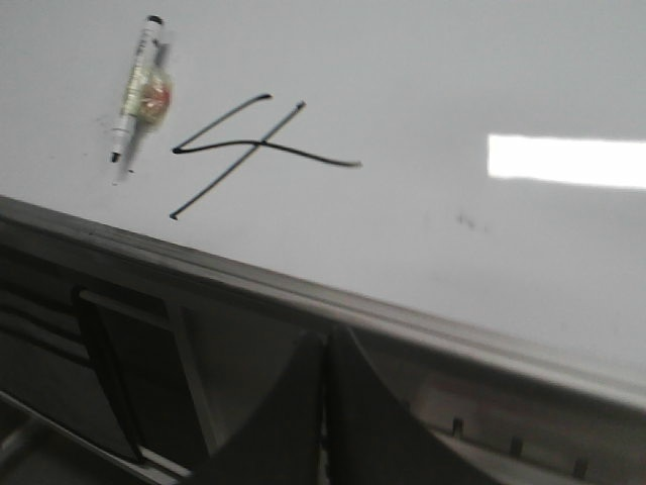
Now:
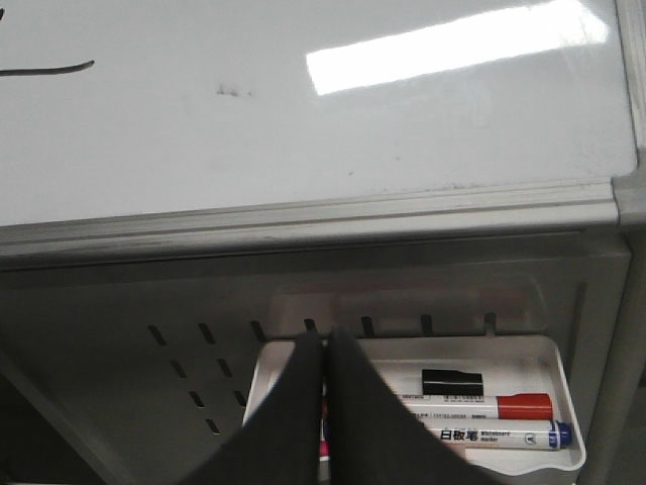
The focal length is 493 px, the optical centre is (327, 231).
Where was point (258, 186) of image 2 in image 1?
[469, 309]
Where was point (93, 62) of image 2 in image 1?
[360, 163]
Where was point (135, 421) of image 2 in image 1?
hidden
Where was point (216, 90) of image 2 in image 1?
[456, 217]
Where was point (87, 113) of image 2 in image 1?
[343, 201]
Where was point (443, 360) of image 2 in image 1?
out of view
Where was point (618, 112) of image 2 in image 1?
out of view
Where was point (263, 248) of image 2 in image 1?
[458, 363]
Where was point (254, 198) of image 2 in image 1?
[462, 318]
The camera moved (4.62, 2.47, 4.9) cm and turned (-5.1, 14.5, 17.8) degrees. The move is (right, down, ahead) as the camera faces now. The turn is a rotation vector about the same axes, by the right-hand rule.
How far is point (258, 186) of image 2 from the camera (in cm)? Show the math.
Same point in image 1: (469, 309)
Lens distortion: small
With the camera's turn undone = (469, 309) rotated by (5.1, -14.5, -17.8) degrees = (351, 237)
Shift in x = 351 - 258 = 93 px
Pixels from centre = 351 - 327 = 24 px
Depth = (focal length * move right - pixels from centre * move ahead) / shift = (493 * 4.62 - 24 * 4.9) / 93 = (2277.66 - 117.6) / 93 = 2160.06 / 93 = 23.2 cm
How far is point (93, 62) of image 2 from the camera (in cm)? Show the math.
Same point in image 1: (360, 163)
Lens distortion: small
With the camera's turn undone = (360, 163) rotated by (5.1, -14.5, -17.8) degrees = (205, 129)
Shift in x = 205 - 93 = 112 px
Pixels from centre = 205 - 327 = -122 px
Depth = (focal length * move right - pixels from centre * move ahead) / shift = (493 * 4.62 - (-122) * 4.9) / 112 = (2277.66 - (-597.8)) / 112 = 2875.46 / 112 = 25.7 cm
